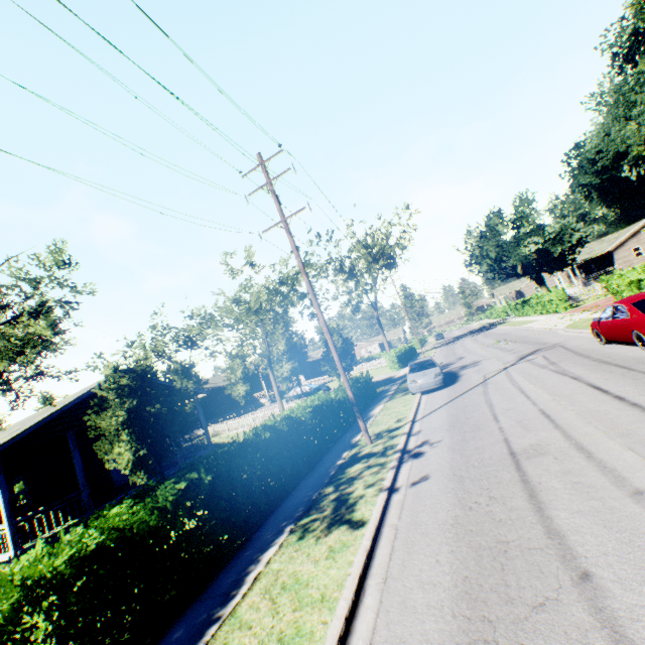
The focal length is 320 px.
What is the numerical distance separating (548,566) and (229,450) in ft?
22.6

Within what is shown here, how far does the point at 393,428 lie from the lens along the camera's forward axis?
39.9 ft

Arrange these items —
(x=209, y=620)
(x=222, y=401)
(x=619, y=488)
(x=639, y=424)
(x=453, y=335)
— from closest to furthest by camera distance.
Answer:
(x=619, y=488)
(x=209, y=620)
(x=639, y=424)
(x=222, y=401)
(x=453, y=335)

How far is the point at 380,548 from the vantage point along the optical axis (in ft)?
17.7

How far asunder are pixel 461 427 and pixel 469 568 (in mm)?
5975

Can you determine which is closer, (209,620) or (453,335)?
(209,620)

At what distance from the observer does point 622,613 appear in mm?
3000

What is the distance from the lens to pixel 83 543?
16.3 feet

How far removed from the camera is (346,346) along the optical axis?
27.3 metres

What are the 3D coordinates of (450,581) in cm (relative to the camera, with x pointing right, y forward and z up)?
(165, 415, -333)

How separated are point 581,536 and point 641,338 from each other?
9593mm

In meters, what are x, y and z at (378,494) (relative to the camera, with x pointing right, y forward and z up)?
(1.24, 7.16, -3.82)

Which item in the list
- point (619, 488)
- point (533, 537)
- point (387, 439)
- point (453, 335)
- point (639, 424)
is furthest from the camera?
point (453, 335)

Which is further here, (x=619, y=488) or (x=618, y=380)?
(x=618, y=380)

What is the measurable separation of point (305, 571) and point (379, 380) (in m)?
27.7

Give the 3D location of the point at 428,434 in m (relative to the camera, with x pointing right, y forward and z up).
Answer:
(3.39, 10.27, -3.58)

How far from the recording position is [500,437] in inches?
312

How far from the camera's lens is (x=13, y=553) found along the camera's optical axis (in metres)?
11.0

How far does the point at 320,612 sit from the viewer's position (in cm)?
431

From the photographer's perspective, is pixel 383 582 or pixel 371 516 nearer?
pixel 383 582

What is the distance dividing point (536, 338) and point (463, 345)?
16.3 metres

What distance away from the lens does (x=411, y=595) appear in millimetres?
4172

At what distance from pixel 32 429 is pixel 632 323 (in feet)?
70.5
